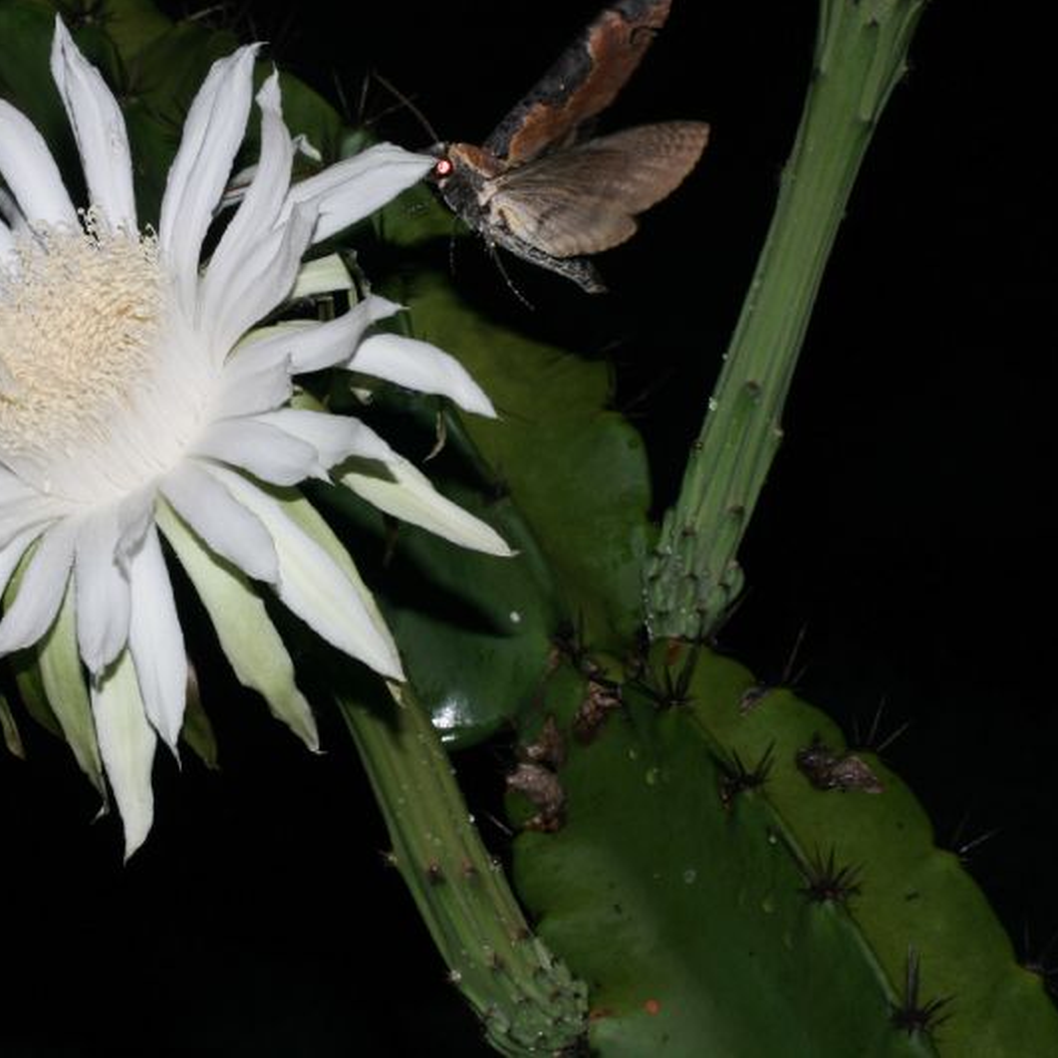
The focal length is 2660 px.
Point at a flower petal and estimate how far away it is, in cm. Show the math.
Location: (204, 166)
Endpoints: (182, 305), (246, 44)
Size in the image = √((246 - 182)² + (305 - 44)²) = 269 px
Physical size ≈ 5.0 cm
Distance = focal length · physical size / size in the image = 2660 · 5.0 / 269 = 49.4 cm
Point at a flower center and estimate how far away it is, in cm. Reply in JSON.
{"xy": [56, 343], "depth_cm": 50.7}
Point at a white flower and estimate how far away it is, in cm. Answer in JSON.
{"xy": [108, 429], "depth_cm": 49.3}
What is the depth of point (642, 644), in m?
0.557
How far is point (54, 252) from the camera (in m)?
0.512
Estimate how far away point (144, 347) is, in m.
0.499
